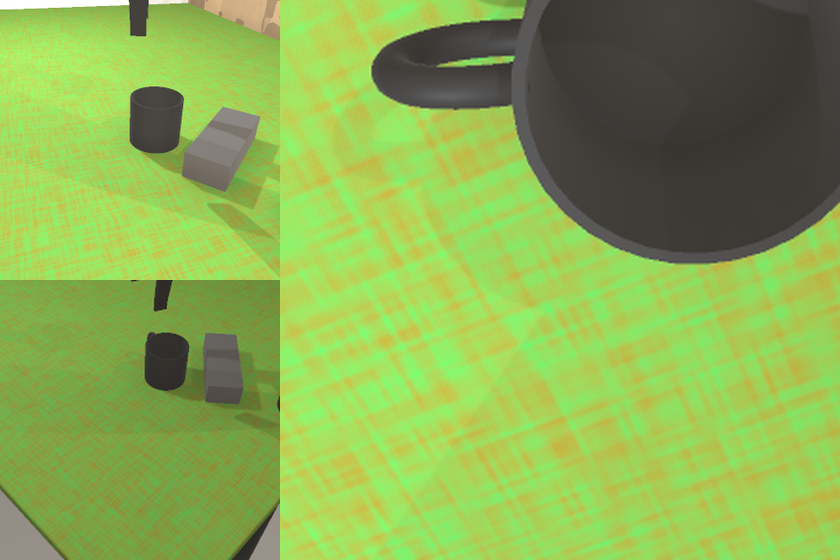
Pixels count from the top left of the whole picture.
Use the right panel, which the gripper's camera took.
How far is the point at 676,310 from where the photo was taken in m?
0.323

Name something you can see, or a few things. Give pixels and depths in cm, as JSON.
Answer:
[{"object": "mug", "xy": [678, 66], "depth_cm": 28.0}]

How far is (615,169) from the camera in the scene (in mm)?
263

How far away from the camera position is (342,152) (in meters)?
0.299

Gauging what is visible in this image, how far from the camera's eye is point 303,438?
0.350m

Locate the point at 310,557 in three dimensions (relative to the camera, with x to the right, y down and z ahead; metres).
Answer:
(-0.093, 0.103, 0.375)

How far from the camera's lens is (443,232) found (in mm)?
311

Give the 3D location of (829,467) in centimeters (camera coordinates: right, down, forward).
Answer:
(9.8, 6.8, 35.3)

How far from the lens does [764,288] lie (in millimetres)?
319

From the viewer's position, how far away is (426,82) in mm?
219

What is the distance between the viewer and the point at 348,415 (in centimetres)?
34.5
